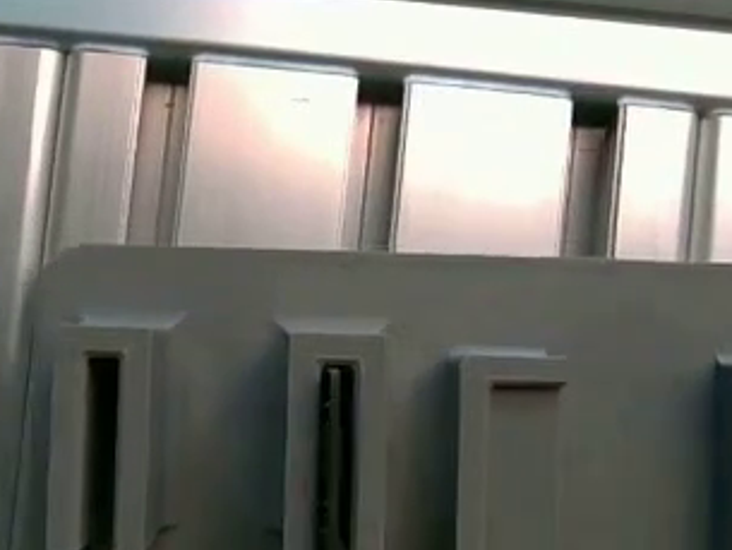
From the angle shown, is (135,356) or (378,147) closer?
(135,356)

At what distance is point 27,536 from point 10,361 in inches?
1.24

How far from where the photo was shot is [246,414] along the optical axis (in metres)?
0.17

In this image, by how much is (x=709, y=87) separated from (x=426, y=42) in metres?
0.05

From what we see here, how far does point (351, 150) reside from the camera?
176mm

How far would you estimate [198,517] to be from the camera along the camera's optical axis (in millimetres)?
163

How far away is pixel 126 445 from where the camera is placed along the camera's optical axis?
14.2cm

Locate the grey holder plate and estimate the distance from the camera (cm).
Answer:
(618, 308), 17.4 cm

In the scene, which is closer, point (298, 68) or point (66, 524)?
point (66, 524)

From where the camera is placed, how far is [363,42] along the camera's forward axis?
0.18 metres

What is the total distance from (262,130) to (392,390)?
5.2 centimetres

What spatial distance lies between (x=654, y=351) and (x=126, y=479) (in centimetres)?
9.4

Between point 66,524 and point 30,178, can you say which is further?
point 30,178

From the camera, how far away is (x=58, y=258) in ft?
0.54

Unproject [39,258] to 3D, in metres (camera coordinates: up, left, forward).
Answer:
(0.003, 0.059, 0.167)

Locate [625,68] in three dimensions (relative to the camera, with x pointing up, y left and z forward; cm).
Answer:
(3.8, -4.7, 18.4)

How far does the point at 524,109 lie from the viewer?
181mm

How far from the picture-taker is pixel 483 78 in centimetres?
18.0
